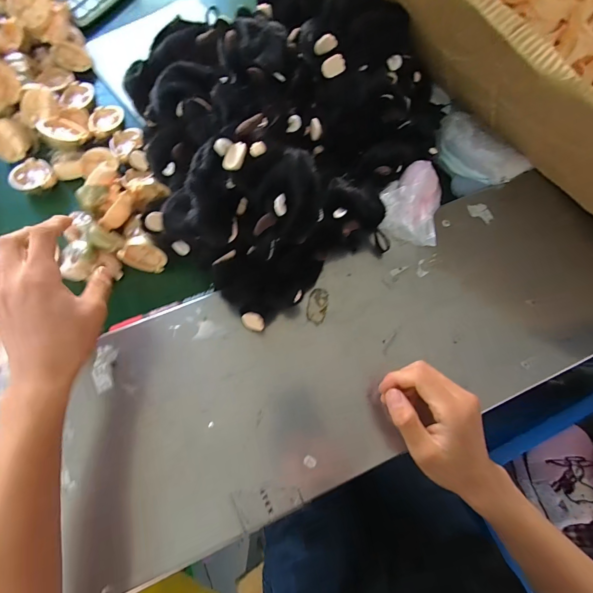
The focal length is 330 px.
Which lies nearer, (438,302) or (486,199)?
(438,302)

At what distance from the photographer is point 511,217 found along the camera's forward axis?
431mm

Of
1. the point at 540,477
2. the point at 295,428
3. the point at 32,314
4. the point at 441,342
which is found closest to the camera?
the point at 32,314

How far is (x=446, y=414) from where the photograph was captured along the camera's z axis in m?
0.288

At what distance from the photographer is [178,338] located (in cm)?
36.7

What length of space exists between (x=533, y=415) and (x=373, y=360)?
16.21 inches

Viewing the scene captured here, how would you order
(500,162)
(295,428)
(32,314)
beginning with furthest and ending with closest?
1. (500,162)
2. (295,428)
3. (32,314)

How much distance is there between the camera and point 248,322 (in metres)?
0.353

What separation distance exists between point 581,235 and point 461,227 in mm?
142

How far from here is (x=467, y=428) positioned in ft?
0.942

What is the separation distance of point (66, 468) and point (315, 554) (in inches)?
11.56

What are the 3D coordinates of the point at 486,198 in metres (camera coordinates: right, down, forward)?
(0.254, -0.131, 0.446)

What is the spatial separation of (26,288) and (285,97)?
0.351 metres

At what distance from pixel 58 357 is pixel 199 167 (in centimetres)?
20.7

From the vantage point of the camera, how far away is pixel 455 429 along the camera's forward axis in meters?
0.286

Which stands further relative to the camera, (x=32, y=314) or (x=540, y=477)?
(x=540, y=477)

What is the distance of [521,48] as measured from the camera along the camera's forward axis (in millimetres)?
310

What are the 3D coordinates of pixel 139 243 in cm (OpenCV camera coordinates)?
(-18.3, -6.2, 38.9)

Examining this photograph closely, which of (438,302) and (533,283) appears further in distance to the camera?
(533,283)

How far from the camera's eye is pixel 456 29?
366mm

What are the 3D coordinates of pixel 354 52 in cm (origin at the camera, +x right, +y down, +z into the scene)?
(7.1, -30.2, 41.2)

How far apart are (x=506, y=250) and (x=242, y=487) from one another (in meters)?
0.419

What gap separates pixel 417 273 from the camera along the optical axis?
0.405 metres
